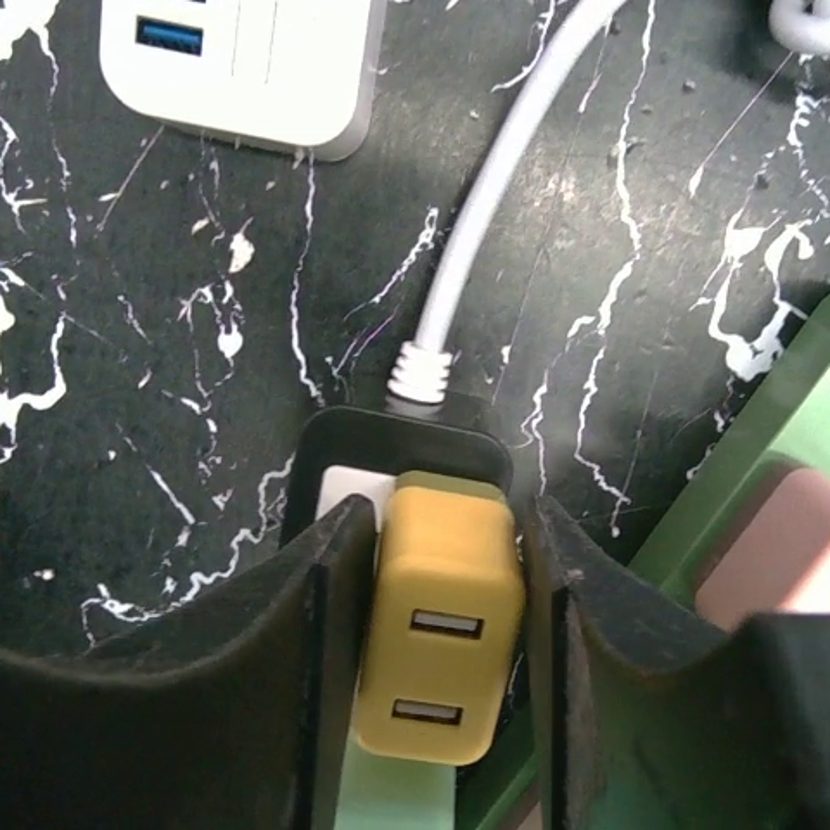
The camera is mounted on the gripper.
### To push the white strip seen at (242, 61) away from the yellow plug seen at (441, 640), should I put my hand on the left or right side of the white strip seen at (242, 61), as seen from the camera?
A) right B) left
A)

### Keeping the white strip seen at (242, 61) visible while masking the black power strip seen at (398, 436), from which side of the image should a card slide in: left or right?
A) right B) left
A)

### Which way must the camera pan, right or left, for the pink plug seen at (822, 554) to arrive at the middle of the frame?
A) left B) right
B)

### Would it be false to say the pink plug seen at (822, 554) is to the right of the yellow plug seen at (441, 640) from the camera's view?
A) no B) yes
A)

